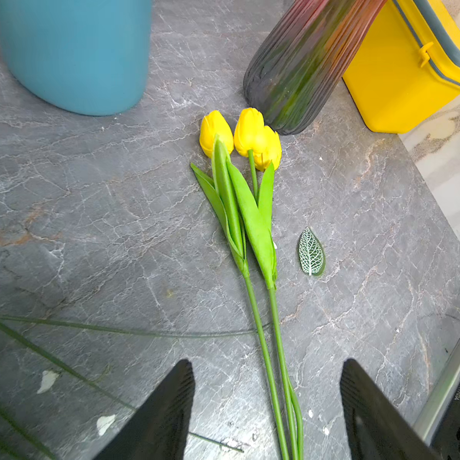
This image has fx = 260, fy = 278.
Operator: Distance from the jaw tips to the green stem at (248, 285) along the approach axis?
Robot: Approximately 119 millimetres
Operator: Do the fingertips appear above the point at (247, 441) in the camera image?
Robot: Yes
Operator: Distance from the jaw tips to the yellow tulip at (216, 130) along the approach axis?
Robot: Approximately 194 millimetres
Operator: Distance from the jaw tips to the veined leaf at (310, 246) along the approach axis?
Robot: Approximately 188 millimetres
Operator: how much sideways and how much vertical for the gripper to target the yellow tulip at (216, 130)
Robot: Left 45 millimetres, up 55 millimetres
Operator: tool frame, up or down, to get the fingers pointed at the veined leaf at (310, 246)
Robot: Down
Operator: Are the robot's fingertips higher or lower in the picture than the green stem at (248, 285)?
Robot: Lower
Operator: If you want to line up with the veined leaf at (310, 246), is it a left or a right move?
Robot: Right
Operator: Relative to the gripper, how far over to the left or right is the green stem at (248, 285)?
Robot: Left 13 millimetres
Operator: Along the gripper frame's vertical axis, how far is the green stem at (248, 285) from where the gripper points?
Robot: Down 57 millimetres
